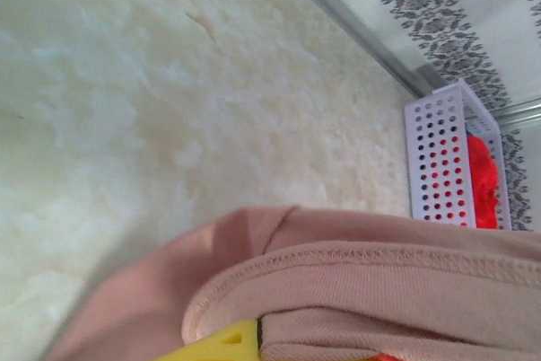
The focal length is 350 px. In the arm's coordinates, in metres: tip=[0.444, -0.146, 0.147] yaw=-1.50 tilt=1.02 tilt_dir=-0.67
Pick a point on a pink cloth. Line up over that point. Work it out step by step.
Pink cloth: pixel (343, 286)
Spot straight below the gripper: (265, 341)
Error right in the image ≈ 0.001 m
Error up in the image ≈ 0.014 m
Image right, in the arm's axes = (cos(yaw), sin(yaw)) = (cos(-1.50), sin(-1.50)) = (0.071, -0.997)
Image up, in the arm's axes = (-sin(yaw), cos(yaw)) = (0.997, 0.071)
Move = error right × image right + error up × image up = 0.001 × (0.071, -0.997) + 0.014 × (0.997, 0.071) = (0.014, 0.000) m
Goal = tip + move = (0.444, -0.146) + (0.014, 0.000) = (0.458, -0.146) m
Distance to move = √(0.014² + 0.000²) = 0.014 m
Lined up to begin with (within 0.02 m)? 0.014 < 0.02, so yes
